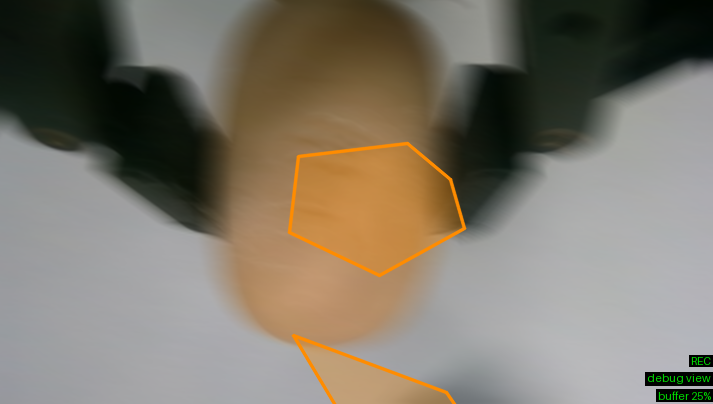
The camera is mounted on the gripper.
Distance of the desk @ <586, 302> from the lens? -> 7.9 inches
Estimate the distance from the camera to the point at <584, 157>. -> 7.2 inches
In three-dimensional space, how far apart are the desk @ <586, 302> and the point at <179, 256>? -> 8.6 inches
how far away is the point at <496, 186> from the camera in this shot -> 3.0 inches
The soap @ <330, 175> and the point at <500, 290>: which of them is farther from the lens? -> the point at <500, 290>
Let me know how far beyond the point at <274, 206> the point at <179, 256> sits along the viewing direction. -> 3.9 inches
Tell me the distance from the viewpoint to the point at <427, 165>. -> 3.5 inches
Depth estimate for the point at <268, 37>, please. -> 3.3 inches
